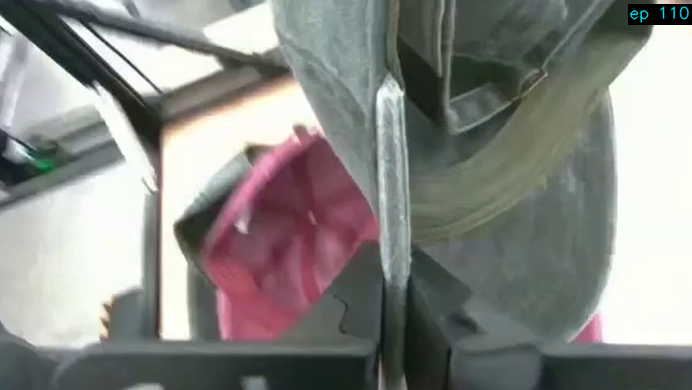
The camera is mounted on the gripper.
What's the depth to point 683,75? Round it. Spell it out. Forty-four centimetres
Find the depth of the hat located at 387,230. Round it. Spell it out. Eight centimetres
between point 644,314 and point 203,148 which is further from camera Point 203,148
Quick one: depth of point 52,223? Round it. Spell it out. One hundred ninety-one centimetres
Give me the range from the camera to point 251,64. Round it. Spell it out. Sixty-two centimetres
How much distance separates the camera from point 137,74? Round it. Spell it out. Sixty centimetres
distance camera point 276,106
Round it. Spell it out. Sixty centimetres
